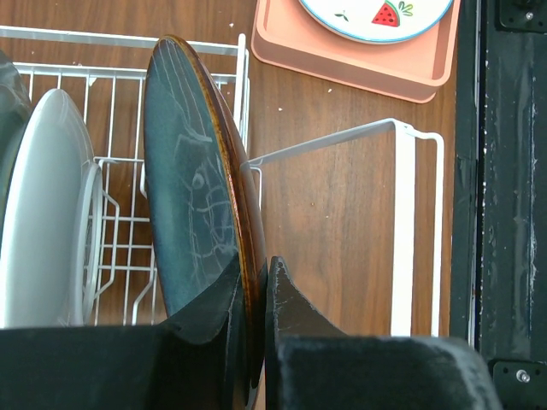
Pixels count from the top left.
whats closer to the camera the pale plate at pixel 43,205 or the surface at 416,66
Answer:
The pale plate at pixel 43,205, it seems.
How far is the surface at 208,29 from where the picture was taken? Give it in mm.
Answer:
Estimated at 391 mm.
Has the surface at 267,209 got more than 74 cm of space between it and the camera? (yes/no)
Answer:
no
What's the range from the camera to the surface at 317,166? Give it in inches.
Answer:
It's about 15.4 in away.
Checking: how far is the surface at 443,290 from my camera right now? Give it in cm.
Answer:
Around 39.4 cm.
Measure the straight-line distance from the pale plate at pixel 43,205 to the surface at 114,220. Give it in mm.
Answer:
Looks like 214 mm.
